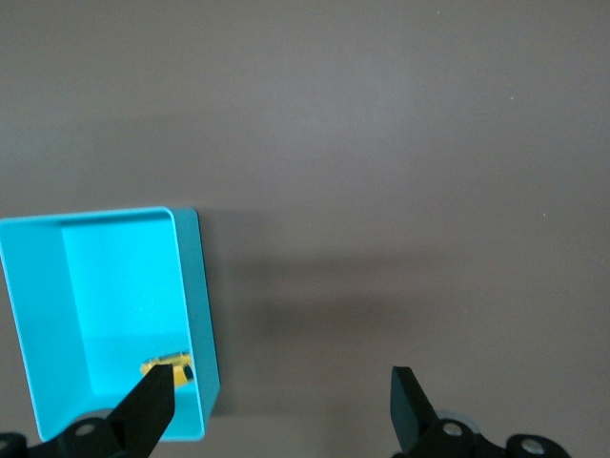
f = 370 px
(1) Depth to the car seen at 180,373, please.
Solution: Approx. 557 mm
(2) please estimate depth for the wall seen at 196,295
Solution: Approx. 519 mm
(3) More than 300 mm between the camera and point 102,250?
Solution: Yes
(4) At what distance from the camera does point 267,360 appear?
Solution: Approx. 590 mm
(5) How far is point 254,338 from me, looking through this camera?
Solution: Approx. 584 mm
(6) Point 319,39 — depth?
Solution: Approx. 494 mm
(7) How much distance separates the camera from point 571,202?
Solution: Approx. 512 mm
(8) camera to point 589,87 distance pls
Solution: Approx. 482 mm
